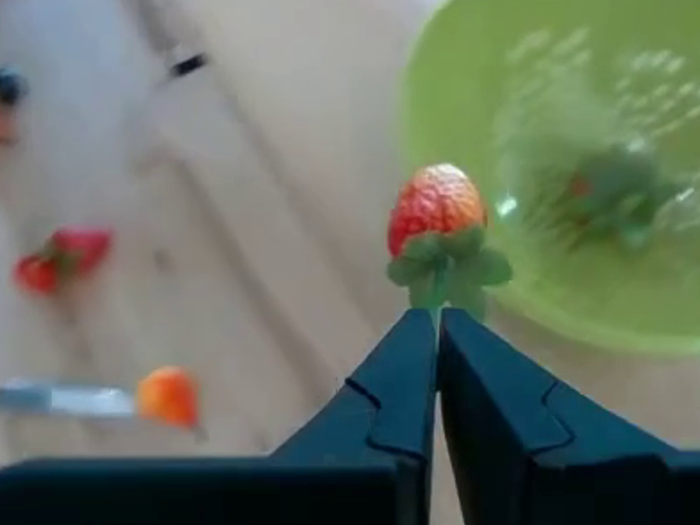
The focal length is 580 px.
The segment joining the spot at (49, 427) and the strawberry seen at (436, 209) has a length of 323 mm.
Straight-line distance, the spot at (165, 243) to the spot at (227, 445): 143 mm.
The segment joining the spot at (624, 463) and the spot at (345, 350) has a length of 335 mm.
